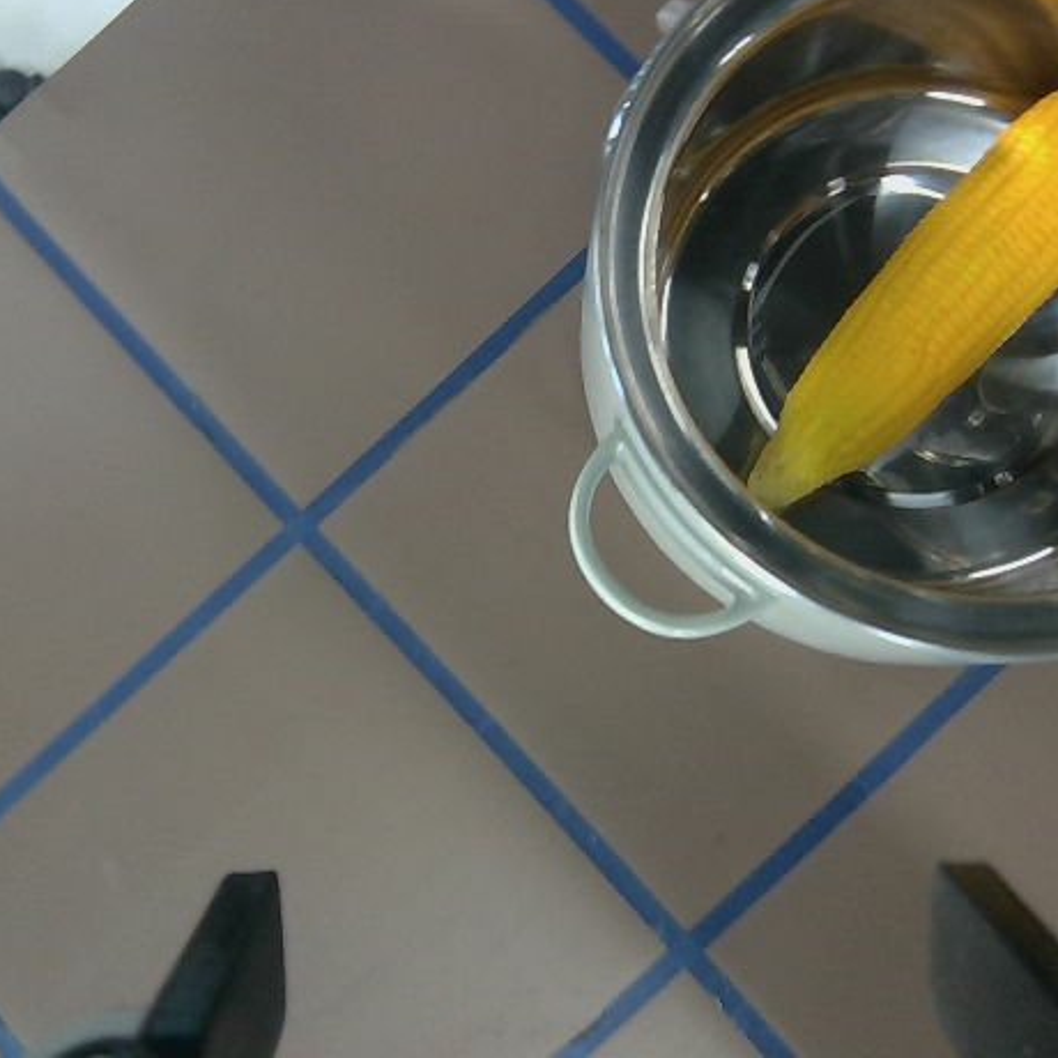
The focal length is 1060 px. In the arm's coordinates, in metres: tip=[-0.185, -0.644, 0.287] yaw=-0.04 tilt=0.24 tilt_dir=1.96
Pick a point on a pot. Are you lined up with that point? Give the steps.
Pot: pixel (693, 622)
Spot straight below the gripper: (615, 725)
Gap right in the image ~ 0.025 m
Gap up in the image ~ 0.041 m
Image right, in the arm's axes = (cos(yaw), sin(yaw)) = (cos(-0.04), sin(-0.04)) = (0.999, -0.040)
Image up, in the arm's axes = (-sin(yaw), cos(yaw)) = (0.040, 0.999)
Move = gap right * image right + gap up * image up = 0.025 * (0.999, -0.040) + 0.041 * (0.040, 0.999) = (0.027, 0.040) m
Target = tip + move = (-0.185, -0.644) + (0.027, 0.040) = (-0.158, -0.604) m
Length of the move = sqrt(0.027**2 + 0.040**2) = 0.048 m
Lined up (within 0.02 m)? 0.048 >= 0.02, so no
